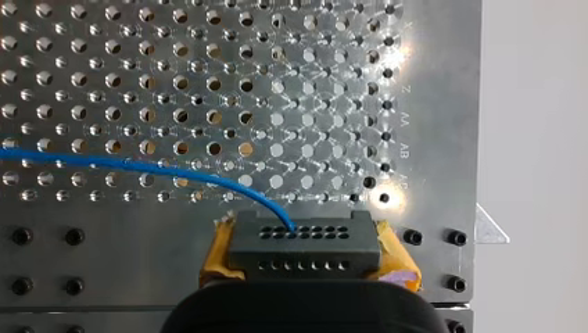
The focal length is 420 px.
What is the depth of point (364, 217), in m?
0.12
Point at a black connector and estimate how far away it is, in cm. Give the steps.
Pixel: (303, 243)
Edge pixels: (230, 246), (379, 246)
Size in the image = 379 - 230 = 149 px
Actual size ≈ 3.9 cm
Depth = focal length * actual size / size in the image = 420 * 3.9 / 149 = 11.0 cm
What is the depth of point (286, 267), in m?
0.11
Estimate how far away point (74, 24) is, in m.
0.25
